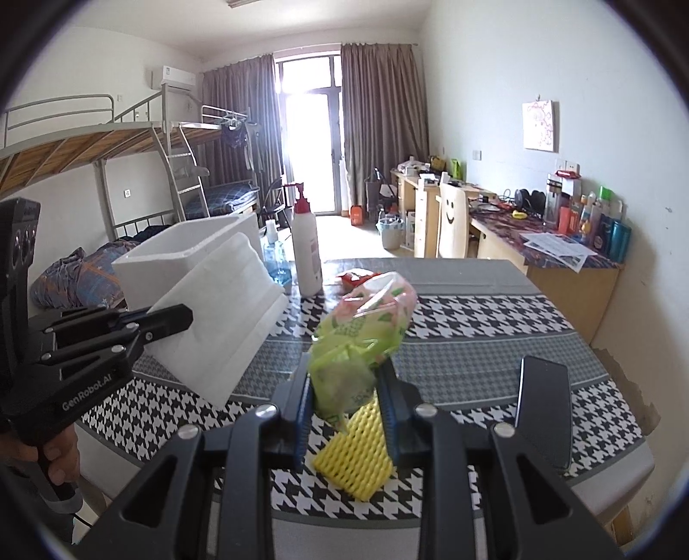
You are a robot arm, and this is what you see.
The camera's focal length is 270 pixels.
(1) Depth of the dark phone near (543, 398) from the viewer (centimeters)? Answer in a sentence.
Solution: In this image, the depth of the dark phone near (543, 398) is roughly 22.0 cm.
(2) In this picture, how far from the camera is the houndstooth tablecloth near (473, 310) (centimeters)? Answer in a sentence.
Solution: The depth of the houndstooth tablecloth near (473, 310) is 40.4 cm.
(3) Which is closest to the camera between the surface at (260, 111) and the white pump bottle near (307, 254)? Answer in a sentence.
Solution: Of the white pump bottle near (307, 254) and the surface at (260, 111), the one nearer the lens is the white pump bottle near (307, 254).
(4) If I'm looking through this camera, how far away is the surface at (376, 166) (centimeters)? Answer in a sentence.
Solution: The range from the camera to the surface at (376, 166) is 341.8 cm.
